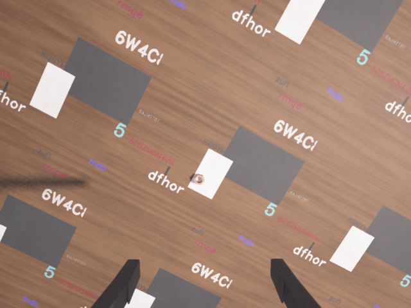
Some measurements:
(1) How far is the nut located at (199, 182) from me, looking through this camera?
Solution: ~35.3 cm
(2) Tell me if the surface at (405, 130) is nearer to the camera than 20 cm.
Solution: nope
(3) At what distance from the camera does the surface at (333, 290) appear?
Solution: ~38.5 cm
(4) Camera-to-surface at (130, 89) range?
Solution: ~33.7 cm
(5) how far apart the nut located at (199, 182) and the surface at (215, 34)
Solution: ~18.9 cm
